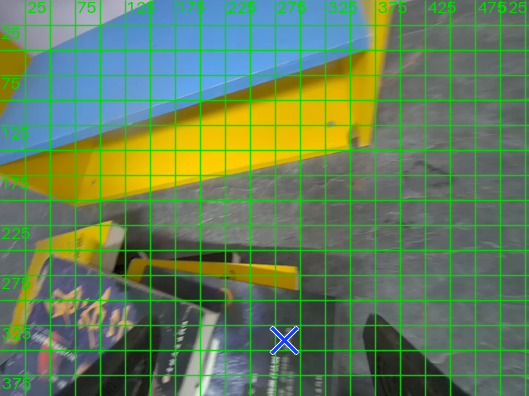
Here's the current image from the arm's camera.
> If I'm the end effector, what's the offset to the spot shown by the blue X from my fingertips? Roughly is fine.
2 cm right, then 10 cm down, then 6 cm forward
